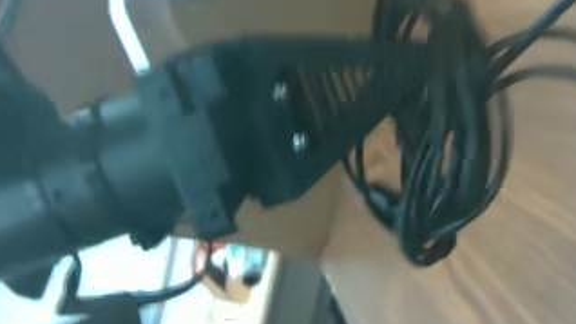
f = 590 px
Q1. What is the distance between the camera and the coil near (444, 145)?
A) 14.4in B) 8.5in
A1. B

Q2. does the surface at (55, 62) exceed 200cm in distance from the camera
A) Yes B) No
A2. B

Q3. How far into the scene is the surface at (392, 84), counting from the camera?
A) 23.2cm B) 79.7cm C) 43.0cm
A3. A

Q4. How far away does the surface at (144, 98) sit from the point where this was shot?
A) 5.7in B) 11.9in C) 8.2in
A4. C

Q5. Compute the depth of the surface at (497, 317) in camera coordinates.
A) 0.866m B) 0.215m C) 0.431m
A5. C

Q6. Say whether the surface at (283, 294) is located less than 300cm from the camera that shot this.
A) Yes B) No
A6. A

